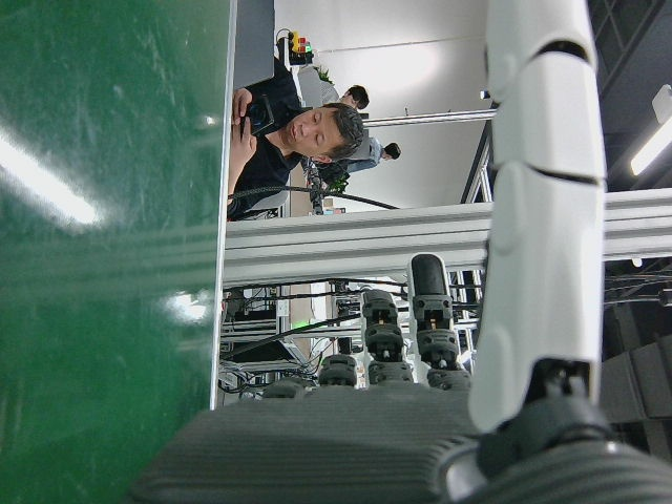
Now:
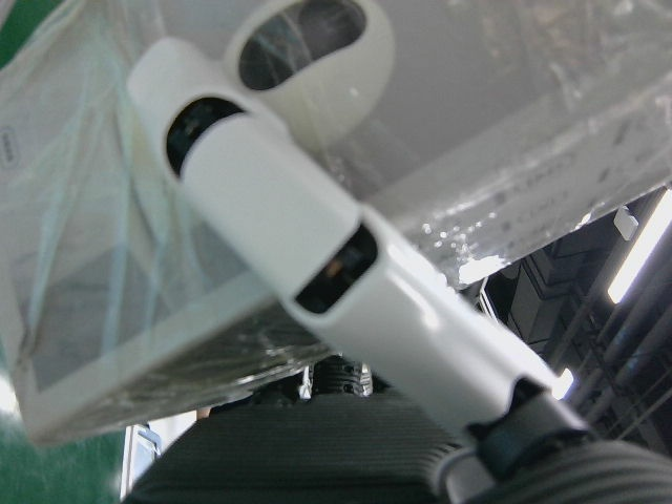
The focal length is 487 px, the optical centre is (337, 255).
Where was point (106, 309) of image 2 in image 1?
out of view
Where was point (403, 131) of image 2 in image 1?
out of view
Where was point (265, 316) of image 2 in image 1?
out of view
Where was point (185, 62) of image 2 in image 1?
out of view
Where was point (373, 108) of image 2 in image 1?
out of view
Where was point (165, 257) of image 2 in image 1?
out of view
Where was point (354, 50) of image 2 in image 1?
out of view
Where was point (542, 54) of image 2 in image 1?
out of view
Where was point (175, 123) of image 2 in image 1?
out of view
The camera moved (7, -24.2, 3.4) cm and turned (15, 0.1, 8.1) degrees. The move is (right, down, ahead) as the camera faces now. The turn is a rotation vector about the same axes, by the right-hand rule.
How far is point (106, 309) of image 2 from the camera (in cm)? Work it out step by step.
Same point in image 1: out of view, so can't triangulate
Depth by eye ≈ 11.9 cm
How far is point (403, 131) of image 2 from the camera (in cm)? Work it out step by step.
Same point in image 1: out of view, so can't triangulate
Depth by eye ≈ 10.1 cm
